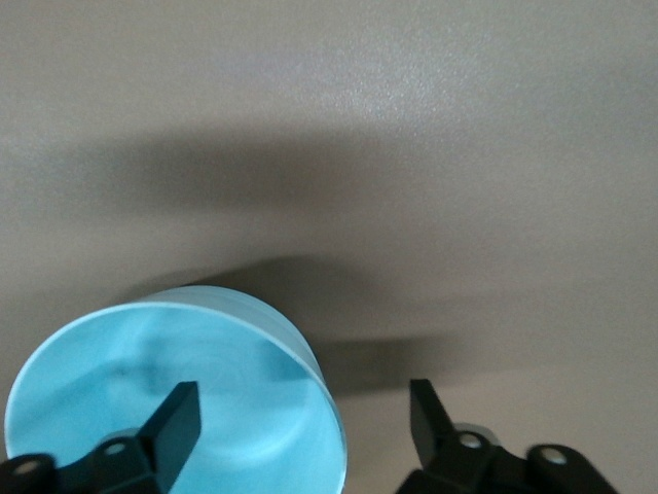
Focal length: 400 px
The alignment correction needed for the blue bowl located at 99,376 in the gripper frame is 91 millimetres to the left and 2 millimetres up.
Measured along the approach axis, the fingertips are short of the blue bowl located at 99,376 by 11 millimetres.
